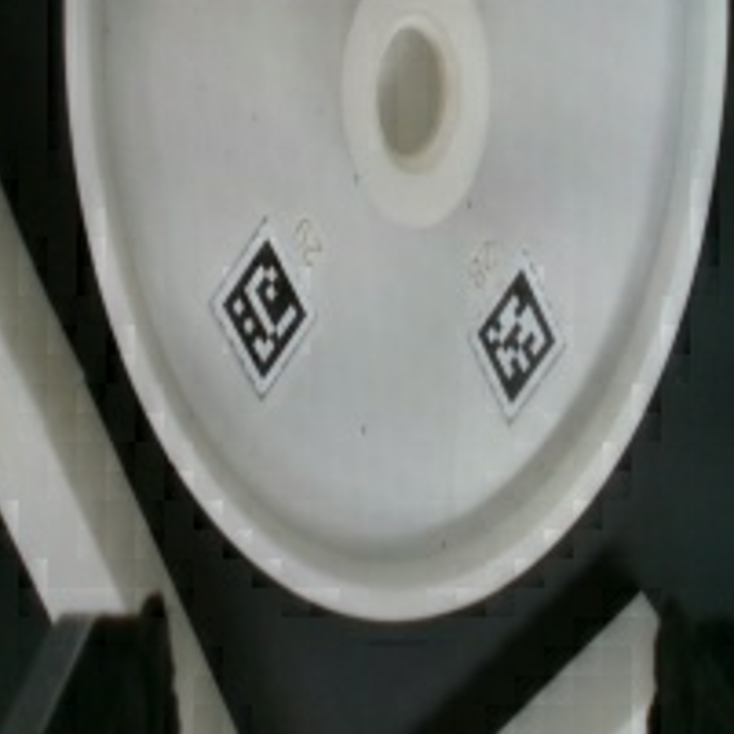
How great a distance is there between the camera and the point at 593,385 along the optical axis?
0.682 feet

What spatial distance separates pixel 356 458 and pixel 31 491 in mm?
100

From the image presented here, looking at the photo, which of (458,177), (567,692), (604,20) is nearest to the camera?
(458,177)

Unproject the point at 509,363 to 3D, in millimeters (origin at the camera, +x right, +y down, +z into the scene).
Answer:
(51, -1, 204)

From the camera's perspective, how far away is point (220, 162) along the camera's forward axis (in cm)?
18.5

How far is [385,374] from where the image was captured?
0.200 meters

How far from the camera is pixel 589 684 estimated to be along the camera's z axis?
0.216m

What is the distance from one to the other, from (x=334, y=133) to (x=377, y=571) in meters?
0.085

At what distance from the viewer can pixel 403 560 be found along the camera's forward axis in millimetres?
205

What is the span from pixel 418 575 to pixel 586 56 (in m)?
0.113

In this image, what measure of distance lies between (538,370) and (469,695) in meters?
0.077

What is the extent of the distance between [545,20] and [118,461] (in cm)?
16.5

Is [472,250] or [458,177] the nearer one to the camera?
[458,177]

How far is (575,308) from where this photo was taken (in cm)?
20.3

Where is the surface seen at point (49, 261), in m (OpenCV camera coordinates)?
(-0.103, -0.019, 0.190)

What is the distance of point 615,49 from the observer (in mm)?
189

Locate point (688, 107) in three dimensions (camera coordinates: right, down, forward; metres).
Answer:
(0.108, -0.049, 0.192)

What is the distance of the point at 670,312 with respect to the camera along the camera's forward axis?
203 millimetres

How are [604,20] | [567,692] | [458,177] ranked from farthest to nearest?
[567,692], [604,20], [458,177]

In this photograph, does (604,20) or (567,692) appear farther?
(567,692)

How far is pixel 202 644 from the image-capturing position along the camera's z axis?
0.213 metres
